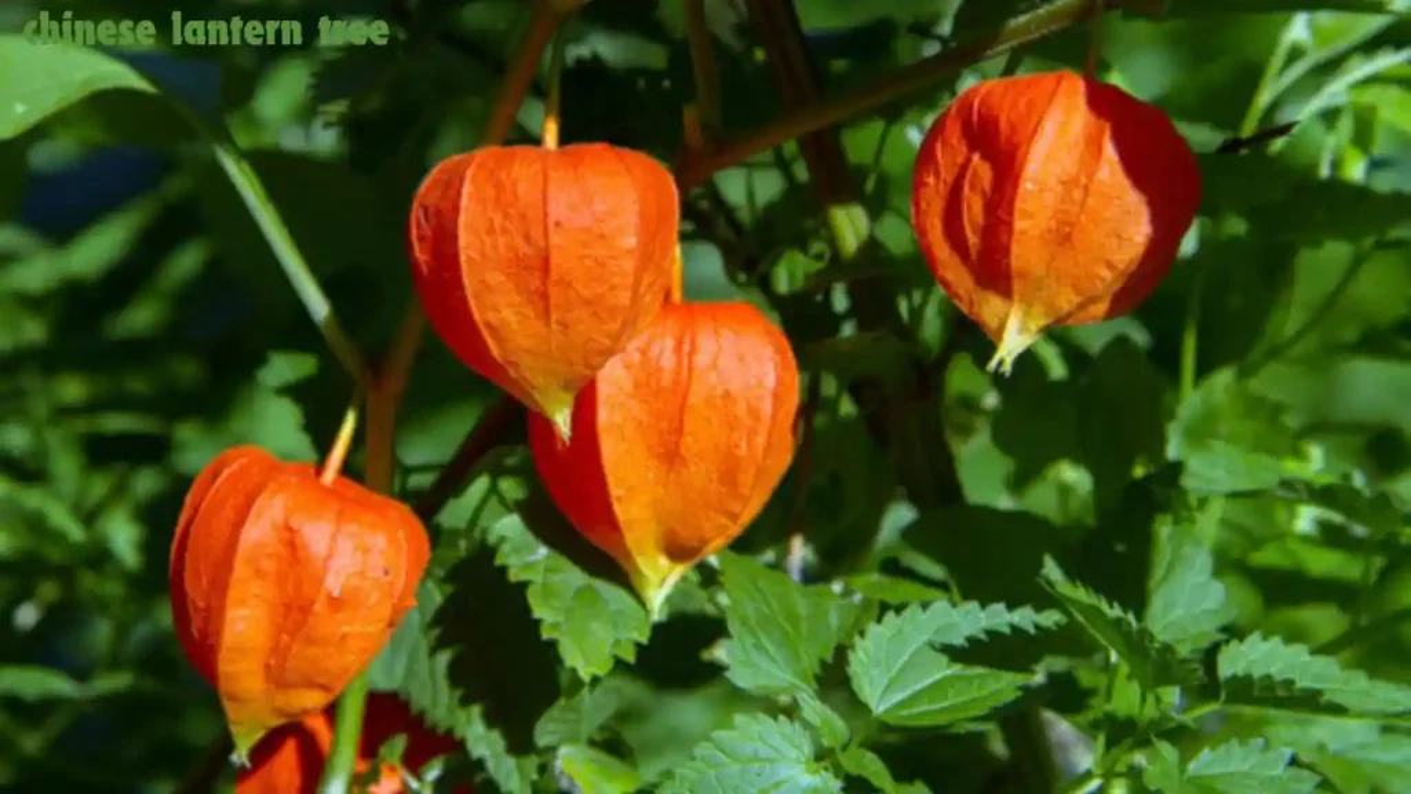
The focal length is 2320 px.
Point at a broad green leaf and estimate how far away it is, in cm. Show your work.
Location: (928, 672)
Endpoints: (850, 680), (1057, 621)
Apparent size = √((1057 - 850)² + (680 - 621)²) = 215 px
True size ≈ 4.0 cm
Distance from the camera = focal length × true size / apparent size = 2320 × 4.0 / 215 = 43.2 cm
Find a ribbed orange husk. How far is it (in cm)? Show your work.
Location: (288, 585)
Endpoints: (240, 754), (316, 472)
Apparent size = √((316 - 240)² + (754 - 472)²) = 292 px
True size ≈ 5.3 cm
Distance from the camera = focal length × true size / apparent size = 2320 × 5.3 / 292 = 42.1 cm
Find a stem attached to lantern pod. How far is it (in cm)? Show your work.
Location: (553, 95)
Endpoints: (549, 148), (561, 31)
Apparent size = √((561 - 549)² + (148 - 31)²) = 118 px
True size ≈ 2.2 cm
Distance from the camera = focal length × true size / apparent size = 2320 × 2.2 / 118 = 43.3 cm
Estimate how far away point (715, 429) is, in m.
0.421
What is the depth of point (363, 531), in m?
0.417
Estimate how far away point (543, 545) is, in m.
0.463
